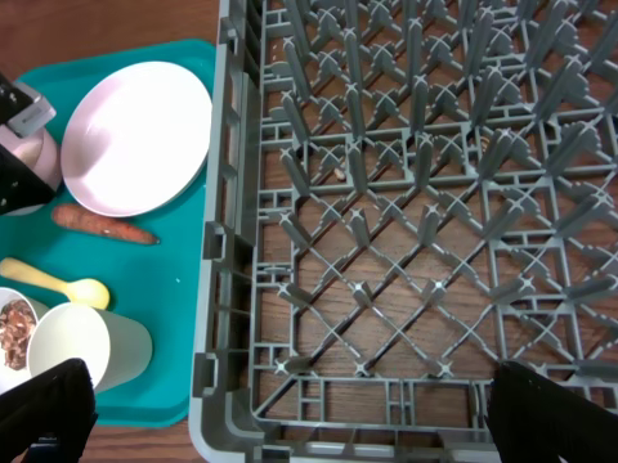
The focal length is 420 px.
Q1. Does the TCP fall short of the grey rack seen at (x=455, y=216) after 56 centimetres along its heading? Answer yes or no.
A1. No.

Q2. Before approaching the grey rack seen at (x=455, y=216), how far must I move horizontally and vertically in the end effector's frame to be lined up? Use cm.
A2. right 14.2, down 6.9

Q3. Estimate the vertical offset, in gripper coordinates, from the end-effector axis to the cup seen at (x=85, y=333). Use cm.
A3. down 14.4

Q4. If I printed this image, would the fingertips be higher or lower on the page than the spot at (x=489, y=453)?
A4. Higher.

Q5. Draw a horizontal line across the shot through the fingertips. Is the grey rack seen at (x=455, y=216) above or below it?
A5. Above.

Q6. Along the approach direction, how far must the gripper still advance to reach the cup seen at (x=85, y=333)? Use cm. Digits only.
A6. 19.6

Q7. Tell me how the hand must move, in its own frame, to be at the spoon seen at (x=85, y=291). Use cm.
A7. left 20.9, down 16.1, forward 28.5

